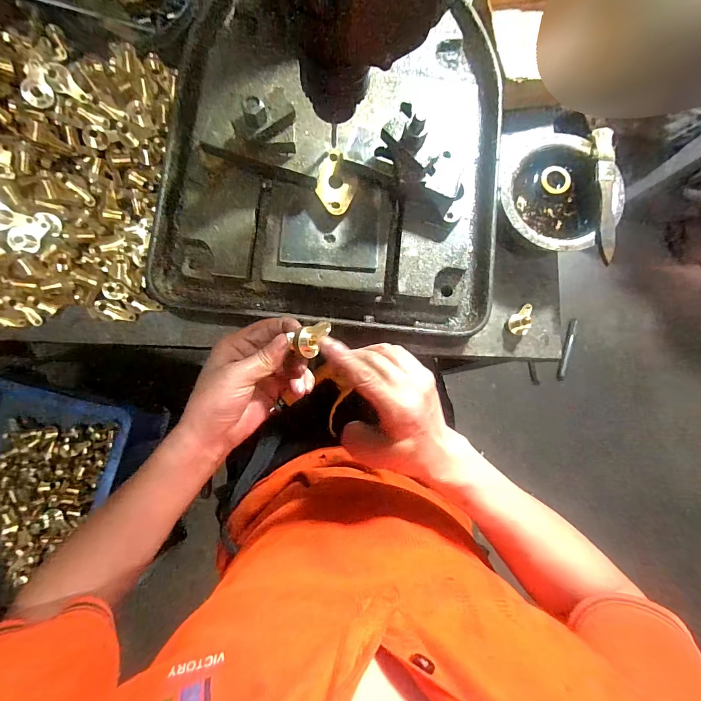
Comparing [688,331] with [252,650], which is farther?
[688,331]

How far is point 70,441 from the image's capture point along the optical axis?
607 millimetres

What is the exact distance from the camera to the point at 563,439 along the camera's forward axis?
1058 millimetres

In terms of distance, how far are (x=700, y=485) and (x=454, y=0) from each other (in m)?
1.27

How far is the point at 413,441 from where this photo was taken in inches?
11.13

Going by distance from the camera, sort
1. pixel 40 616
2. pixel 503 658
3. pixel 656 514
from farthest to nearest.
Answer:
pixel 656 514
pixel 40 616
pixel 503 658

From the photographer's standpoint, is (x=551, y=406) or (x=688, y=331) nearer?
(x=551, y=406)

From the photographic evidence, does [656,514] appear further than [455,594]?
Yes

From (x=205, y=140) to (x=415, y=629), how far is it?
42.8 cm

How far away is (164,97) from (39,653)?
0.53m

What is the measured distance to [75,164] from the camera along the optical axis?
16.33 inches

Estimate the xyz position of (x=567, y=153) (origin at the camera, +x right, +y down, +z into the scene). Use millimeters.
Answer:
(246, -224, 416)

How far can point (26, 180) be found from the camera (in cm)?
38.8

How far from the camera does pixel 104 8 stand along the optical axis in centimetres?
45.6

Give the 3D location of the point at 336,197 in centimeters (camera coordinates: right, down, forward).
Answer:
(-1.4, -15.3, 36.7)

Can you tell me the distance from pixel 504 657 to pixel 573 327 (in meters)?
1.10

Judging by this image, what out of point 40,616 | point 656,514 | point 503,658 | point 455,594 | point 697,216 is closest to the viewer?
point 503,658

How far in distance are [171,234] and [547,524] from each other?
480 mm

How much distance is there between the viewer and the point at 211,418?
0.29 m

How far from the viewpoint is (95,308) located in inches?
16.05

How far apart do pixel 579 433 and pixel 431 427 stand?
38.43 inches

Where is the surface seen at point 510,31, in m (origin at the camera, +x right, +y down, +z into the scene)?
(0.220, -0.438, 0.504)

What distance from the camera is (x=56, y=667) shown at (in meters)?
0.23
